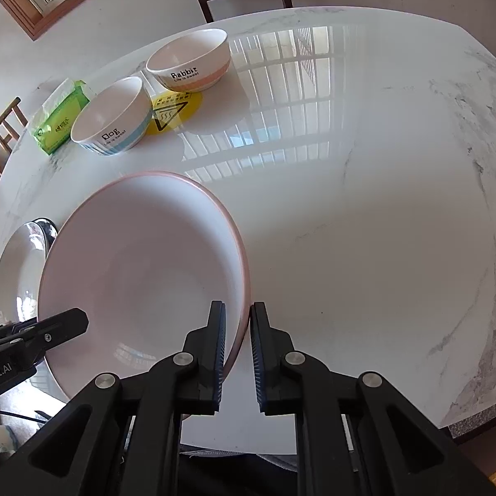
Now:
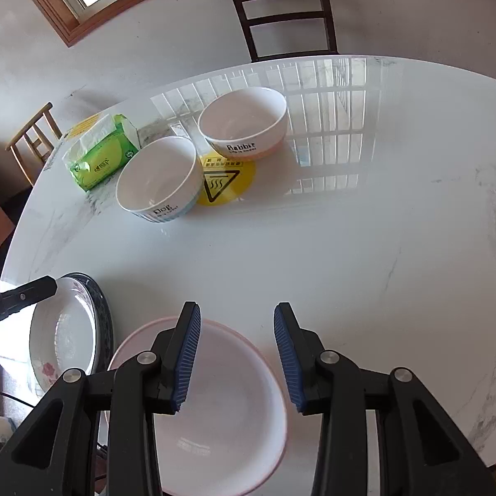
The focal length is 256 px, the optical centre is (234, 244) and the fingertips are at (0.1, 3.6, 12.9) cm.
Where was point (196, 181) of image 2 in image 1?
[143, 110]
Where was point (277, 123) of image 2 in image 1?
[217, 47]
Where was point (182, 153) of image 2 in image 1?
[129, 87]
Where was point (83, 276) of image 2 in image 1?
[41, 220]
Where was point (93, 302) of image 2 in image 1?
[47, 240]
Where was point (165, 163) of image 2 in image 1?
[116, 102]
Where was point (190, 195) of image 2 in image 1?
[137, 121]
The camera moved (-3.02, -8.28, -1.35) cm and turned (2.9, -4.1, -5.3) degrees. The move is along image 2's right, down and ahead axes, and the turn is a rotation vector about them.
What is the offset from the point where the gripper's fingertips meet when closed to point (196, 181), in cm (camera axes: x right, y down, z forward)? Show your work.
In image 1: (143, 110)
Lens distortion: too large to triangulate
Estimated depth: about 27.9 cm
Right of the camera: about -4.3 cm
Down from the camera: about -7.0 cm
From the fingertips = (right, down, depth) - fingertips = (-4.3, -7.0, 27.9) - (0.1, 3.6, 12.9) = (-4.4, -10.6, 15.0) cm
If I closed now, would that point be between the fingertips? no
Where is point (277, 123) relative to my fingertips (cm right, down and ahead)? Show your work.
In image 1: (217, 47)
Lens distortion: too large to triangulate
Estimated depth: about 25.6 cm
Right of the camera: about 4.7 cm
Down from the camera: about -13.3 cm
From the fingertips = (right, down, depth) - fingertips = (4.7, -13.3, 25.6) - (0.1, 3.6, 12.9) = (4.6, -16.9, 12.7) cm
If I closed now, would that point be between the fingertips? no
